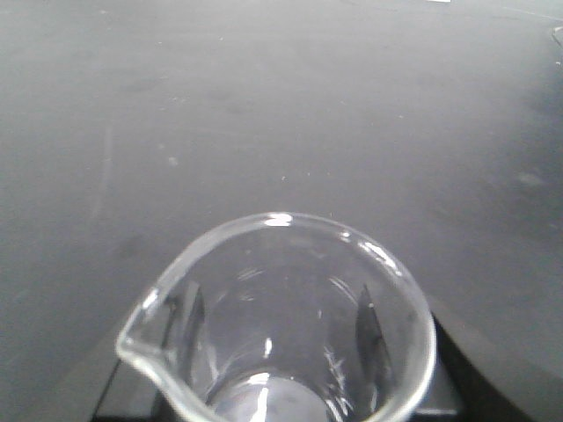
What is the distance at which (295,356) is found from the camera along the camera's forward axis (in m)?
0.130

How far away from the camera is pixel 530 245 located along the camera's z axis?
7.48 inches

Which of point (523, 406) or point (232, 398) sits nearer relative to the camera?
point (523, 406)

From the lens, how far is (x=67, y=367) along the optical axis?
0.133 metres

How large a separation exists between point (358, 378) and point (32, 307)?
11.3 cm

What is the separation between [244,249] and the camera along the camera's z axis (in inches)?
4.59

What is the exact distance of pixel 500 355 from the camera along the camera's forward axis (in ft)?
0.255

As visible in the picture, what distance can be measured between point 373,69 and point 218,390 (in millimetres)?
256

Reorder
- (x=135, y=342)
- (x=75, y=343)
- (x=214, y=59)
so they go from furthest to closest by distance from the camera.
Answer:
(x=214, y=59) → (x=75, y=343) → (x=135, y=342)

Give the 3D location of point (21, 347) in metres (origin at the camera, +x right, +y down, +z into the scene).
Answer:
(-0.081, 0.048, 0.139)

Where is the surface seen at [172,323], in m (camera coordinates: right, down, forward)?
(-0.022, 0.026, 0.090)

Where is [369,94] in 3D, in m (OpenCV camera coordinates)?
(0.060, -0.067, 0.288)

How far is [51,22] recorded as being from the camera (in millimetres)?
343

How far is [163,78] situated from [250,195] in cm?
12.7

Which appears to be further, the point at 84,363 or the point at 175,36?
the point at 175,36

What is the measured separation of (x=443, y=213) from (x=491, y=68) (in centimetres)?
18.7

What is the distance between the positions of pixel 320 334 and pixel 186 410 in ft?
0.190

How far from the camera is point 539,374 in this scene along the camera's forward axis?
7.1 centimetres

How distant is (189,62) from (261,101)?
0.069m

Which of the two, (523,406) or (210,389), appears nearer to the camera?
(523,406)

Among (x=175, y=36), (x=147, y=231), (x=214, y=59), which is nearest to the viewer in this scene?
(x=147, y=231)

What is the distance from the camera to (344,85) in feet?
0.968

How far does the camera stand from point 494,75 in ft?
1.061
